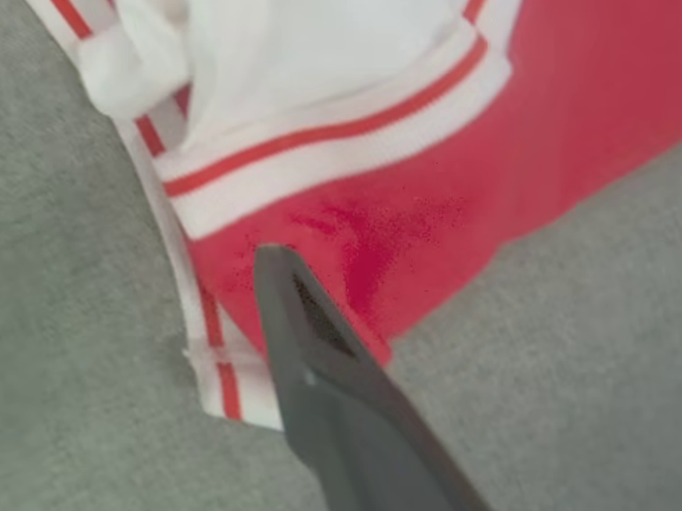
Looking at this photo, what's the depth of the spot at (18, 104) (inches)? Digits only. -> 5.4
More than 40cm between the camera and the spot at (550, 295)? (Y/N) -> N.
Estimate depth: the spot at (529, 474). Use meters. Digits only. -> 0.202
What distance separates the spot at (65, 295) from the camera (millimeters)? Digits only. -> 143
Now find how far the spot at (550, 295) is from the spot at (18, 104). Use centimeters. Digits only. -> 14.4
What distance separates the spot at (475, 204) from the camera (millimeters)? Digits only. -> 161
